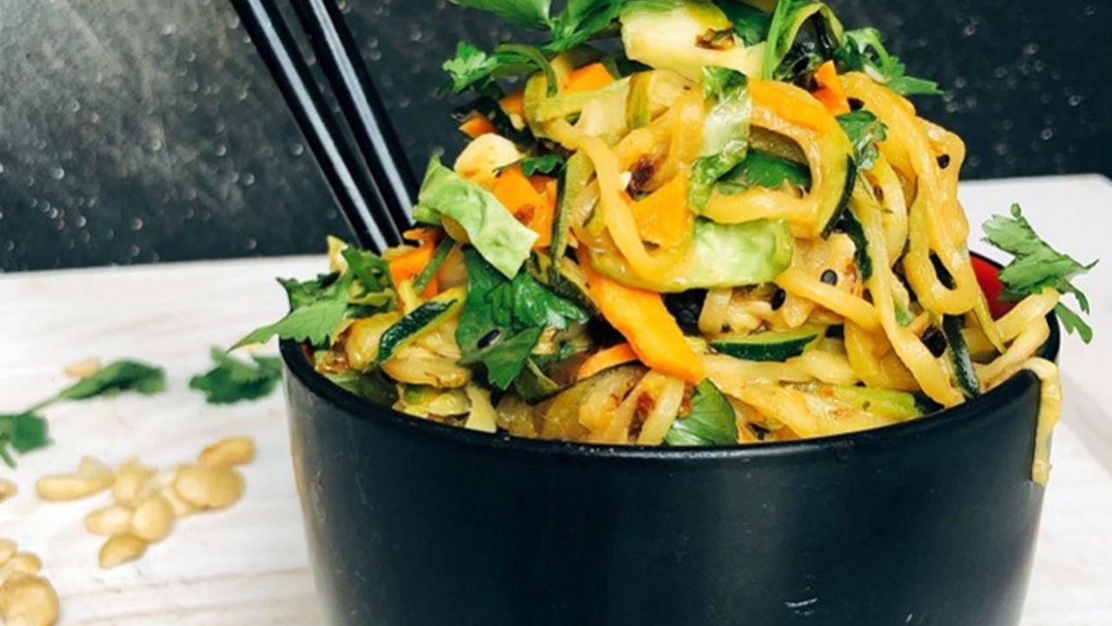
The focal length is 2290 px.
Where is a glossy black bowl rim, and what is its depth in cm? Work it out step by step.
Pixel: (658, 452)
Edges: (292, 375), (1036, 380)
Span in the image = √((1036 - 292)² + (380 - 375)²) = 744 px
Physical span ≈ 10.8 cm
Depth = focal length × physical span / span in the image = 2290 × 10.8 / 744 = 33.2 cm
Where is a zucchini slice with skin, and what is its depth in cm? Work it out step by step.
Pixel: (770, 343)
Edges: (711, 347), (825, 332)
Span in the image = √((825 - 711)² + (347 - 332)²) = 115 px
Physical span ≈ 1.7 cm
Depth = focal length × physical span / span in the image = 2290 × 1.7 / 115 = 33.9 cm
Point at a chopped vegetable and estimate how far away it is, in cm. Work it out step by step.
Pixel: (721, 131)
Edges: (701, 210), (734, 70)
Span in the image = √((734 - 701)² + (210 - 70)²) = 144 px
Physical span ≈ 2.2 cm
Depth = focal length × physical span / span in the image = 2290 × 2.2 / 144 = 35.0 cm
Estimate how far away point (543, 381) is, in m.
0.348
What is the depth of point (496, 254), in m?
0.350
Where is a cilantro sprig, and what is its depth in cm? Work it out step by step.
Pixel: (328, 300)
Edges: (229, 349), (388, 268)
Span in the image = √((388 - 229)² + (349 - 268)²) = 178 px
Physical span ≈ 3.0 cm
Depth = focal length × physical span / span in the image = 2290 × 3.0 / 178 = 38.6 cm
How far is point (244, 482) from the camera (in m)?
0.523
